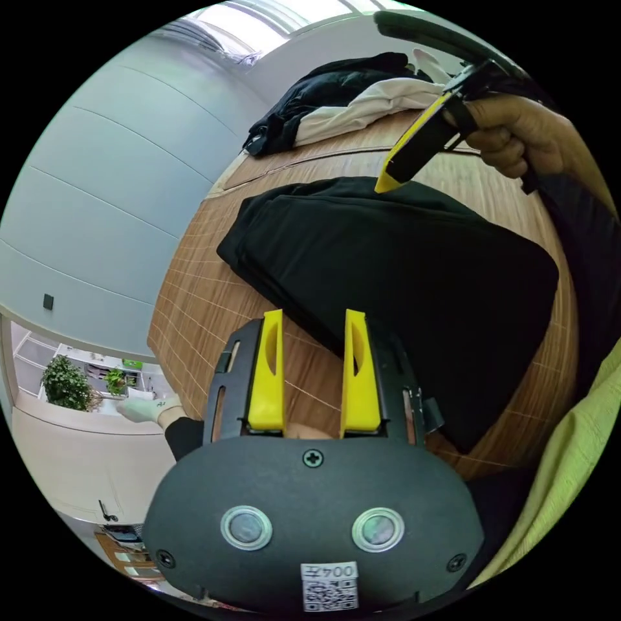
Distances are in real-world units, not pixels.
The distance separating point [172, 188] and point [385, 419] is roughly 1769 mm.
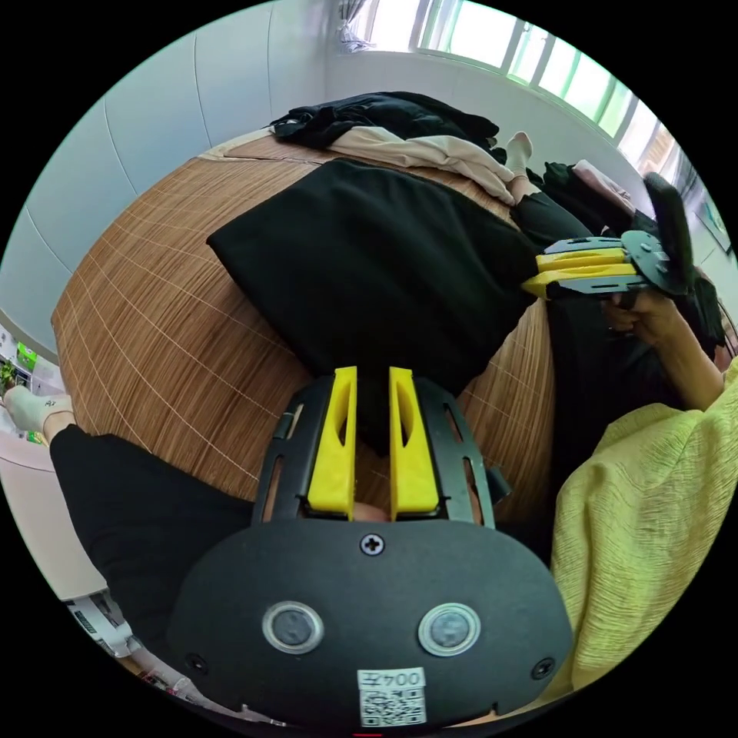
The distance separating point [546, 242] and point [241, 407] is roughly 638 mm.
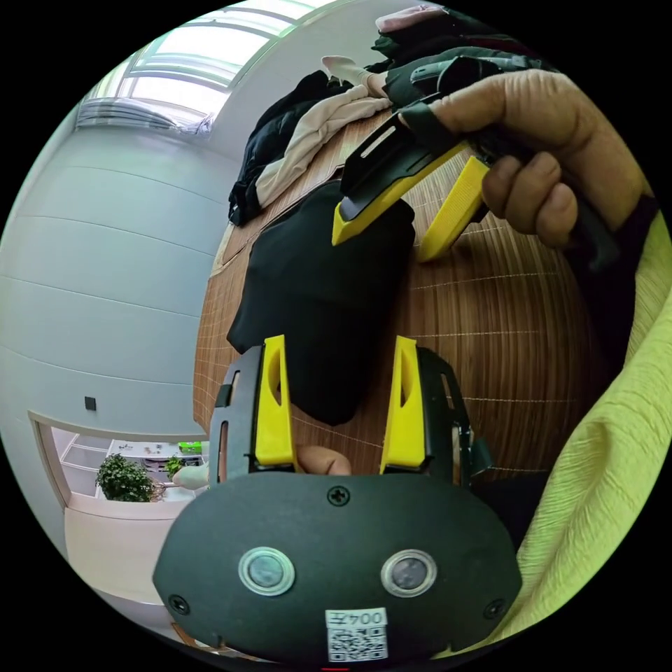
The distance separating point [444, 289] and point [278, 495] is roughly 222 mm.
